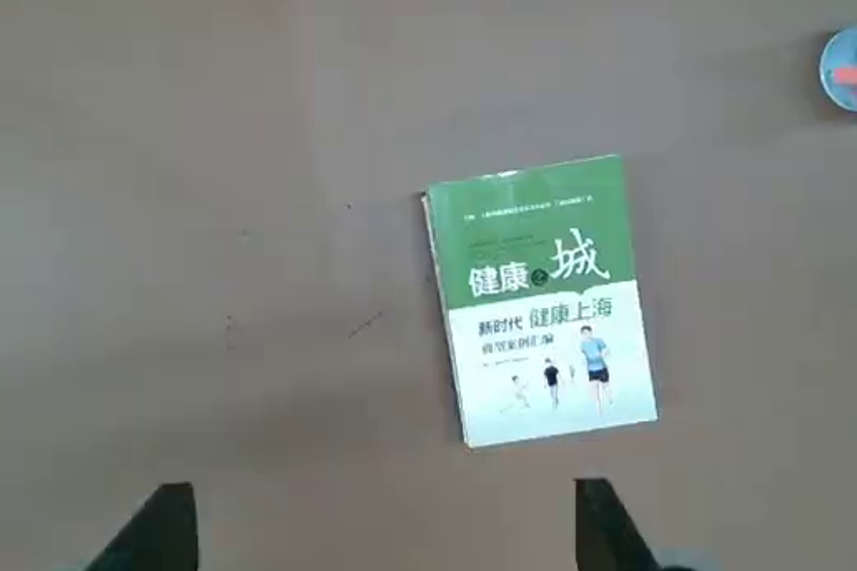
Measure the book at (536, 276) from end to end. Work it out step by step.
Actual span ≈ 23.8 cm
Edge pixels: (521, 171), (560, 433)
Span in the image = sqrt((560 - 521)^2 + (433 - 171)^2) = 265 px
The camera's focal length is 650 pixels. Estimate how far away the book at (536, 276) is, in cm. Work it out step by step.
Distance = focal length * actual span / span in the image = 650 * 23.8 / 265 = 58.4 cm
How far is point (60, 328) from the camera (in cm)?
61.0
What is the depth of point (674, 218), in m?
0.618
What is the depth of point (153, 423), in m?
0.615
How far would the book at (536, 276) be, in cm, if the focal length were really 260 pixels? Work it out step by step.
Distance = focal length * actual span / span in the image = 260 * 23.8 / 265 = 23.4 cm
